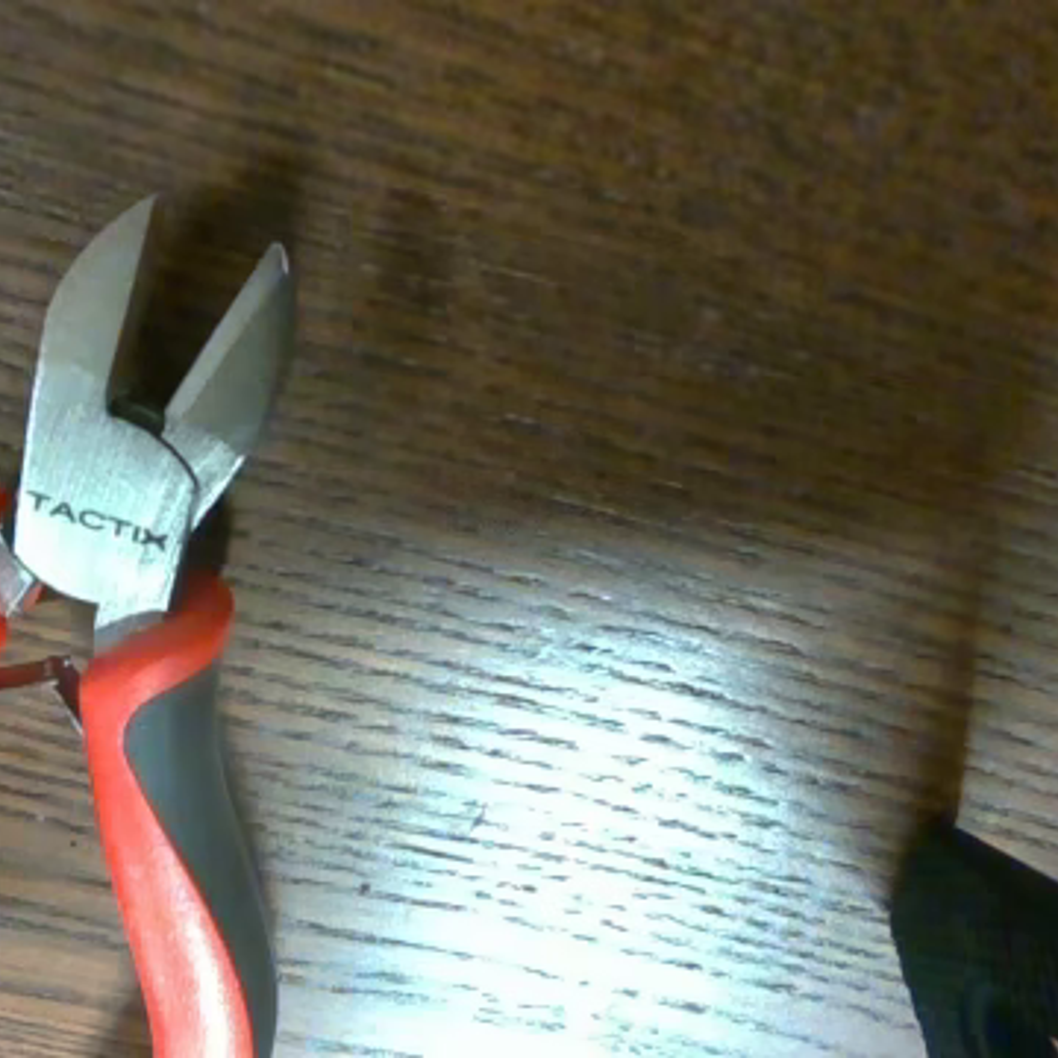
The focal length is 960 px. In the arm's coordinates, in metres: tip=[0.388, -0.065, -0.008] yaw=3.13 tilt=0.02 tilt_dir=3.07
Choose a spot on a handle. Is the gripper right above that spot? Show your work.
Handle: pixel (174, 847)
Spot straight below the gripper: (435, 858)
Gap right in the picture ≈ -0.023 m
Gap up in the picture ≈ 0.013 m
Picture right, in the arm's axes = (cos(yaw), sin(yaw)) = (cos(3.13), sin(3.13)) = (-1.000, 0.012)
Picture up, in the arm's axes = (-sin(yaw), cos(yaw)) = (-0.012, -1.000)
Move = gap right × picture right + gap up × picture up = -0.023 × (-1.000, 0.012) + 0.013 × (-0.012, -1.000) = (0.023, -0.013) m
Goal = tip + move = (0.388, -0.065) + (0.023, -0.013) = (0.411, -0.078) m
Length of the move = √(0.023² + (-0.013)²) = 0.026 m
Lined up (within 0.02 m)? 0.026 ≥ 0.02, so no
